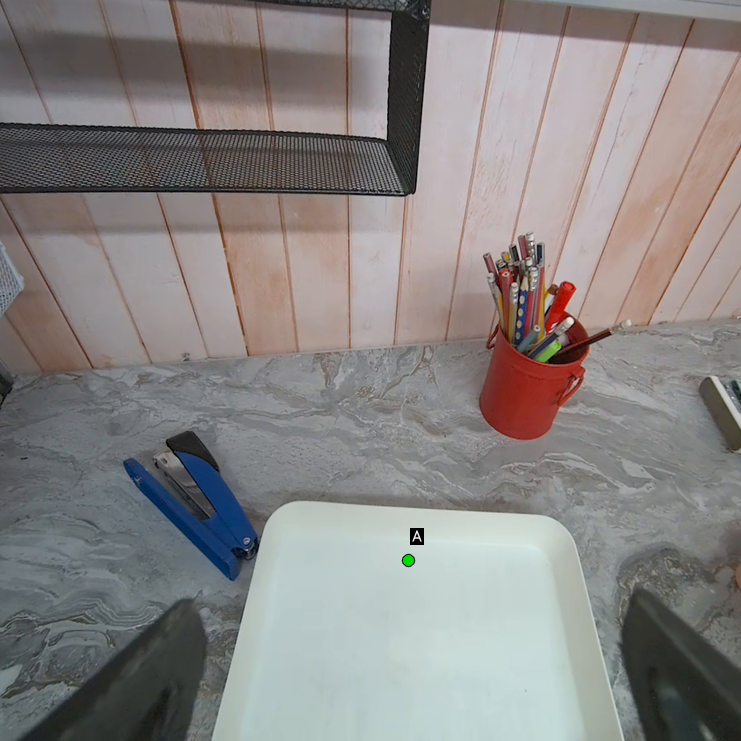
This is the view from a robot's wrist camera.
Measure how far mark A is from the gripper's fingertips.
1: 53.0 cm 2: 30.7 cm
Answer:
2: 30.7 cm
